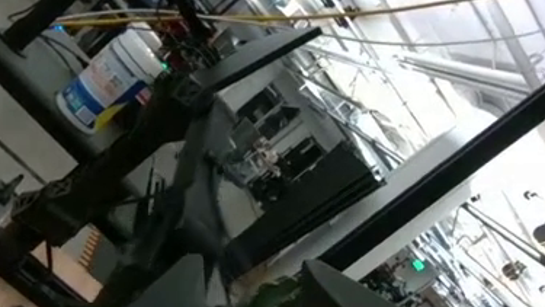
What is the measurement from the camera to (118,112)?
1.294 meters

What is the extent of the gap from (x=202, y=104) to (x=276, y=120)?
4.453m

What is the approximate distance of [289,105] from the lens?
16.634 feet

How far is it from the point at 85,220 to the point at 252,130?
437.3cm

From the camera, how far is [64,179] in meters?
0.663

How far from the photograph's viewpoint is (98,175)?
2.117 feet

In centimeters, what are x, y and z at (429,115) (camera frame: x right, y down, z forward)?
(157.2, -36.9, 505.2)

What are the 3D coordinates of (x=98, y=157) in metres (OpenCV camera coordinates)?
(-0.249, 0.006, 0.650)

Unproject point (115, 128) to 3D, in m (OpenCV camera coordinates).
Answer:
(-0.446, -0.070, 1.302)

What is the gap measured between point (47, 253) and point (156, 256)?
0.580m

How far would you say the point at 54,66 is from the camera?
1441mm

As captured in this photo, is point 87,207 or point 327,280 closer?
point 327,280

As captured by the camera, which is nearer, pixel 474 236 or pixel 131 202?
pixel 131 202

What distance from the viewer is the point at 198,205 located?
1.566ft

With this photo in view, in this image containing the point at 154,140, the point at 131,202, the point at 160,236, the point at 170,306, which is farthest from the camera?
the point at 131,202

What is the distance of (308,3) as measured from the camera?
17.750ft

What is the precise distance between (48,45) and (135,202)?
70.3cm

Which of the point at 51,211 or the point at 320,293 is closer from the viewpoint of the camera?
the point at 320,293

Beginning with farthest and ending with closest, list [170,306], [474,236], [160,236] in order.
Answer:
[474,236]
[160,236]
[170,306]

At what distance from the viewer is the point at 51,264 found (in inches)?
34.69

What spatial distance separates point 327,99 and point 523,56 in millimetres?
1906

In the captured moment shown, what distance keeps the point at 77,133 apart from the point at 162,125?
717mm

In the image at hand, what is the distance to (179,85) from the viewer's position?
623 mm
